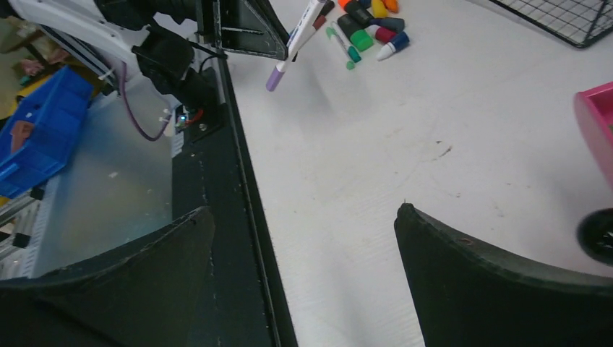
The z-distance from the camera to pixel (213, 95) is 60 centimeters.
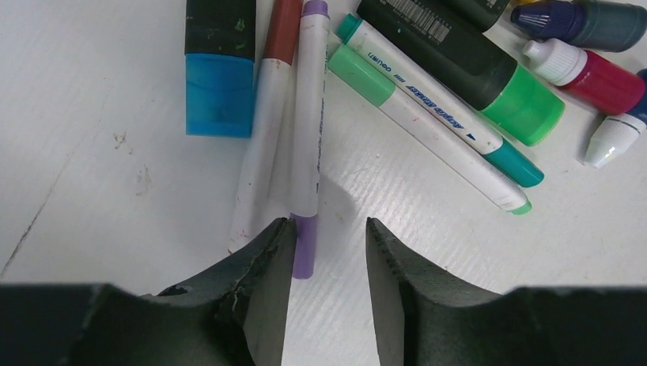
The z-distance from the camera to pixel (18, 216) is 15 centimeters.
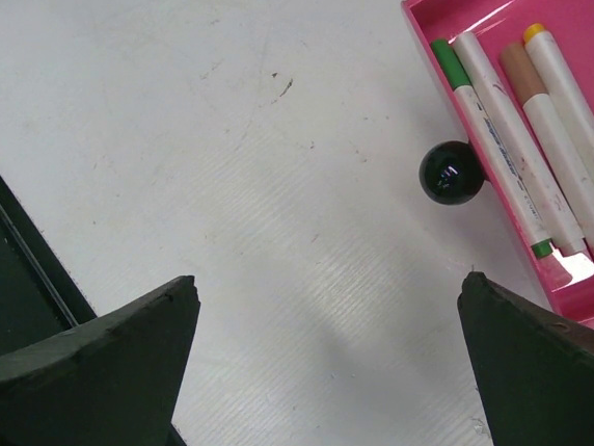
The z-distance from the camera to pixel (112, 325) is 10 centimeters.
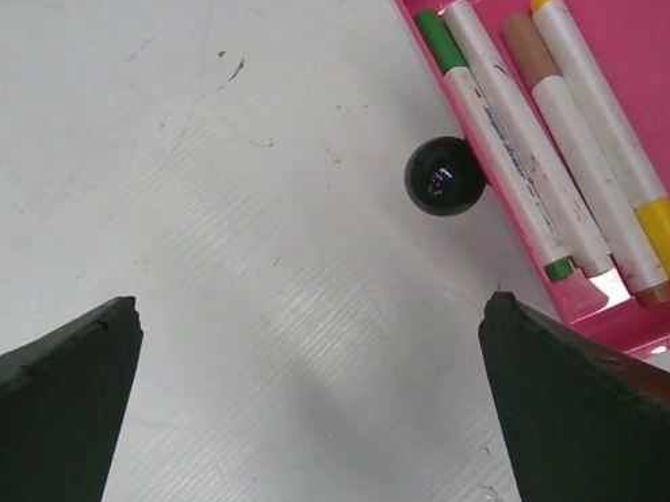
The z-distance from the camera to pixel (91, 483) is 12 centimeters.
